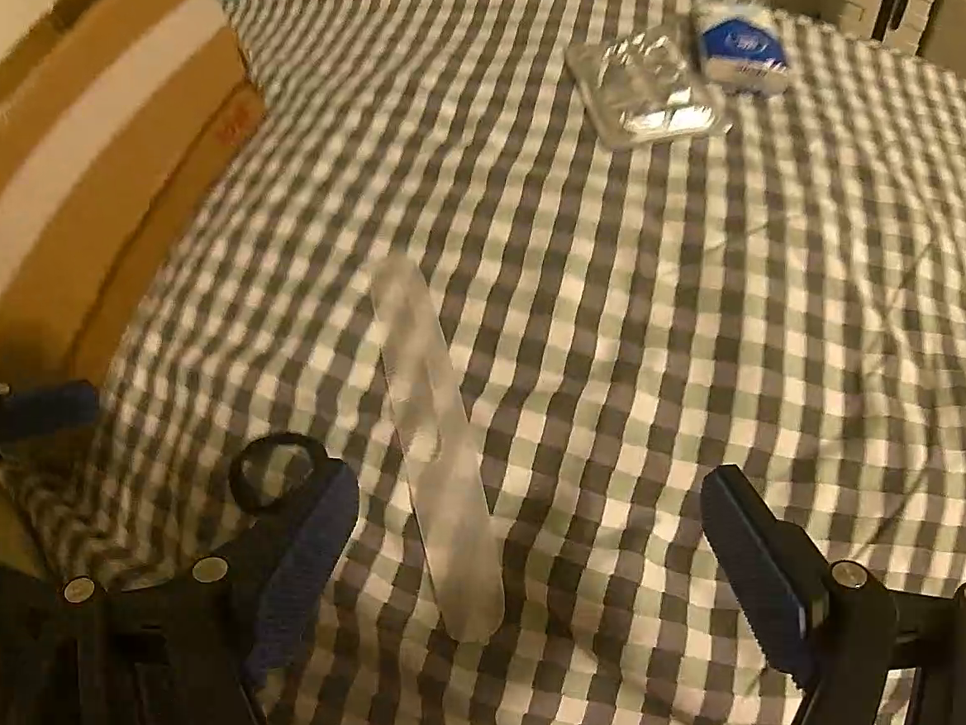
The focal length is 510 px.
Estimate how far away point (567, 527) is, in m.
0.159
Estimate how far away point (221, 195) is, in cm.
25.5
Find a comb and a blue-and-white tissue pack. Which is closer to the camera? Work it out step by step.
Comb: at (436, 436), depth ≈ 18.0 cm
Blue-and-white tissue pack: at (739, 48), depth ≈ 23.5 cm
Comparison: 18.0 < 23.5
Answer: comb
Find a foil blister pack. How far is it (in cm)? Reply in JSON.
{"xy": [644, 88], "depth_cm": 23.9}
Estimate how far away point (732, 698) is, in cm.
11.7
